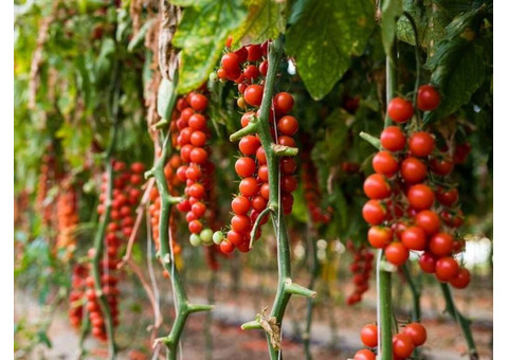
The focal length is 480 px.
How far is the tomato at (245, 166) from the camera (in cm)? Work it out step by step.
Edge pixels: (243, 156), (243, 178)
Real size ≈ 2.8 cm
Apparent size = 178 − 156 = 22 px
Depth = focal length × real size ÷ apparent size = 480 × 2.8 ÷ 22 = 61.1 cm
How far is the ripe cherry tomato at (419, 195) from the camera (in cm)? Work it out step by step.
Edge pixels: (407, 197), (434, 197)
Real size ≈ 2.6 cm
Apparent size = 434 − 407 = 27 px
Depth = focal length × real size ÷ apparent size = 480 × 2.6 ÷ 27 = 46.2 cm
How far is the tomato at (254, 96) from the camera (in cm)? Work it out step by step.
Edge pixels: (253, 84), (253, 106)
Real size ≈ 2.9 cm
Apparent size = 106 − 84 = 22 px
Depth = focal length × real size ÷ apparent size = 480 × 2.9 ÷ 22 = 63.3 cm
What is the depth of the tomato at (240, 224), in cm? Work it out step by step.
Edge pixels: (230, 223), (250, 223)
Real size ≈ 2.5 cm
Apparent size = 250 − 230 = 20 px
Depth = focal length × real size ÷ apparent size = 480 × 2.5 ÷ 20 = 60.0 cm
